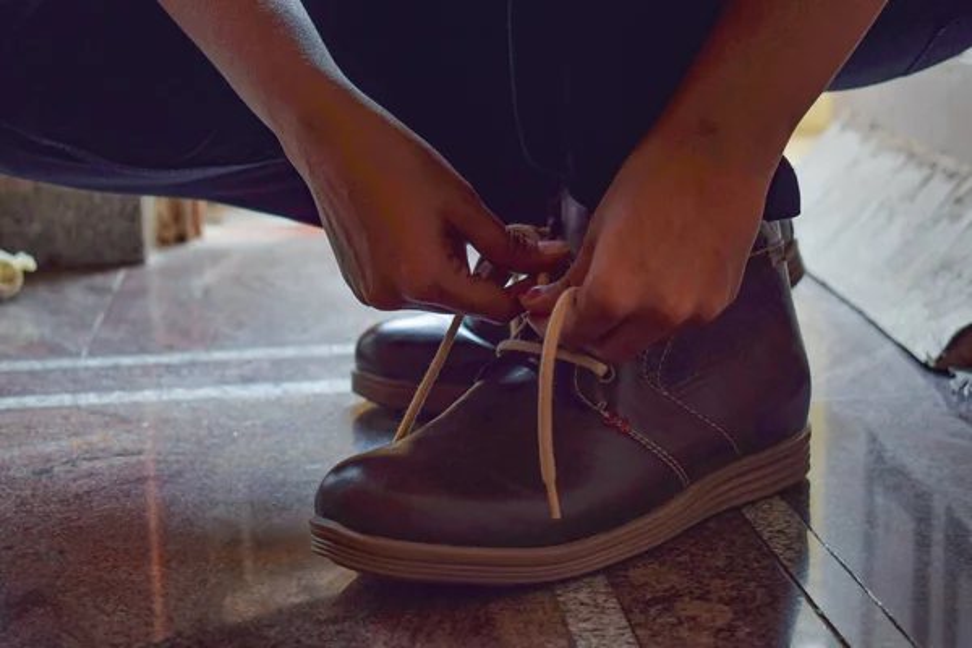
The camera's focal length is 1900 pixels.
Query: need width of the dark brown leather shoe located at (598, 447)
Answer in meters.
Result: 0.131 meters
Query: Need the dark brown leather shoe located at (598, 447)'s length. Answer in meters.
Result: 0.285 meters
